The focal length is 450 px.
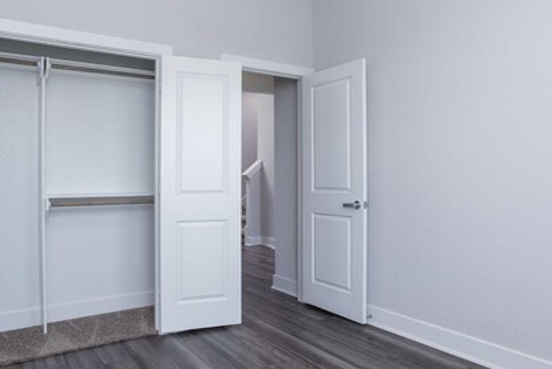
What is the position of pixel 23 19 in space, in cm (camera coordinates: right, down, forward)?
(-169, -110, 303)

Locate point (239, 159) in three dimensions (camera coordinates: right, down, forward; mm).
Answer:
(-297, -211, 3733)

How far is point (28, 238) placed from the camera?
11.9 ft

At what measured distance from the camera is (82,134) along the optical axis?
12.6 ft

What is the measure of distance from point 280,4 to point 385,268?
8.47 ft

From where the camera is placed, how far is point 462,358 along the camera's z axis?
298 cm

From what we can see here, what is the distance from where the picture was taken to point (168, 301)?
3.46m

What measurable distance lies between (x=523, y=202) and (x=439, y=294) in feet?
2.94

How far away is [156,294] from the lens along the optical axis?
3506mm

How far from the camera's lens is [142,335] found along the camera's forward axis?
3.42 m

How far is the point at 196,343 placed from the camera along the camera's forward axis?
3.29 m

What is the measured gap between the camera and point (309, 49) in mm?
4419

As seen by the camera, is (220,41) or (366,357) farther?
(220,41)

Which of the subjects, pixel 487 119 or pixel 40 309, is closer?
pixel 487 119

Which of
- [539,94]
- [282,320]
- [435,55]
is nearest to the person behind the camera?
[539,94]

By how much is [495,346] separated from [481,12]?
2133 mm

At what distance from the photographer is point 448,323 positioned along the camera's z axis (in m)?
3.12

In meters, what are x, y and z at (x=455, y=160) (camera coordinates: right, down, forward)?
(1.24, -0.17, 3.07)

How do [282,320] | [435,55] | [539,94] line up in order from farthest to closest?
[282,320] → [435,55] → [539,94]

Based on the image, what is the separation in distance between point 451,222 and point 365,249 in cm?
75

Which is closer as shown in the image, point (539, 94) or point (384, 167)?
point (539, 94)

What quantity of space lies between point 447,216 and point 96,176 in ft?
9.41

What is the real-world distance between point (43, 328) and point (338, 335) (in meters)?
2.28
